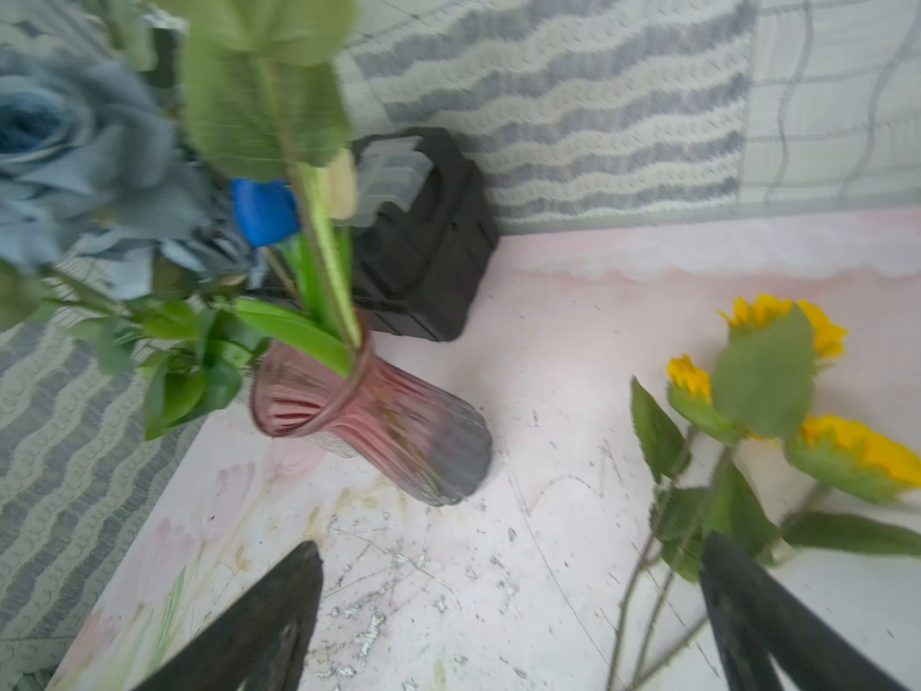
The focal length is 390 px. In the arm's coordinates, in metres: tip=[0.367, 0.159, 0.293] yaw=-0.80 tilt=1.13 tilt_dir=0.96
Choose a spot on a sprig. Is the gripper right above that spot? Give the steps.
Sprig: at (873, 455)
Going straight down, the gripper lands at: (634, 617)
Gap right in the image ≈ 0.168 m
Gap up in the image ≈ 0.075 m
Image right, in the arm's axes = (cos(yaw), sin(yaw)) = (cos(-0.80), sin(-0.80)) = (0.697, -0.717)
Image up, in the arm's axes = (-sin(yaw), cos(yaw)) = (0.717, 0.697)
Move = gap right · image right + gap up · image up = 0.168 · (0.697, -0.717) + 0.075 · (0.717, 0.697) = (0.171, -0.068) m
Goal = tip + move = (0.367, 0.159) + (0.171, -0.068) = (0.538, 0.091) m
Length of the move = √(0.171² + (-0.068)²) = 0.184 m
Lined up (within 0.02 m)? 0.184 ≥ 0.02, so no
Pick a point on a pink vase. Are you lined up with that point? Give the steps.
Pink vase: at (377, 431)
Going straight down, the gripper lands at: (634, 617)
Gap right in the image ≈ -0.158 m
Gap up in the image ≈ 0.106 m
Image right, in the arm's axes = (cos(yaw), sin(yaw)) = (cos(-0.80), sin(-0.80)) = (0.697, -0.717)
Image up, in the arm's axes = (-sin(yaw), cos(yaw)) = (0.717, 0.697)
Move = gap right · image right + gap up · image up = -0.158 · (0.697, -0.717) + 0.106 · (0.717, 0.697) = (-0.034, 0.187) m
Goal = tip + move = (0.367, 0.159) + (-0.034, 0.187) = (0.333, 0.346) m
Length of the move = √((-0.034)² + 0.187²) = 0.190 m
Lined up (within 0.02 m)? 0.190 ≥ 0.02, so no
